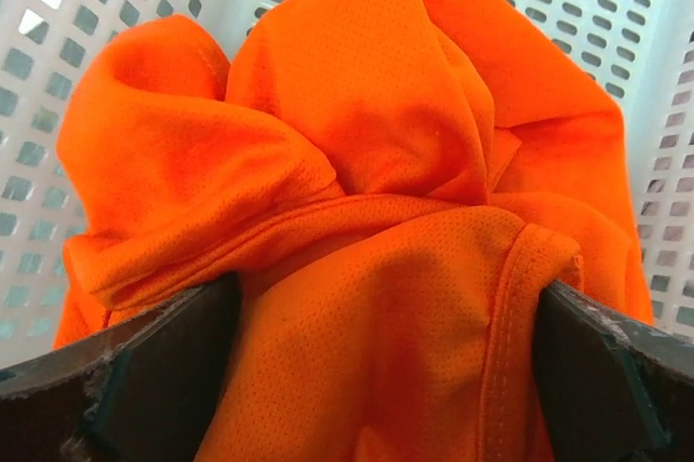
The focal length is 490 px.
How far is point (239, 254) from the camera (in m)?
0.113
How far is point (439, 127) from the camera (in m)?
0.116
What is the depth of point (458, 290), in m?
0.110
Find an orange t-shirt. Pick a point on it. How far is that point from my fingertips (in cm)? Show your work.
Where the fingertips would meet: pixel (375, 282), depth: about 14.9 cm
Orange t-shirt: pixel (364, 145), depth: about 12.0 cm
Ahead = object depth - fingertip depth = 12.0 - 14.9 = -2.9 cm
Right of the fingertips: about -0.2 cm
Down from the fingertips: about -3.7 cm
Distance = sqrt(ahead^2 + right^2 + down^2) = sqrt((-2.9)^2 + (-0.2)^2 + (-3.7)^2) = 4.7 cm
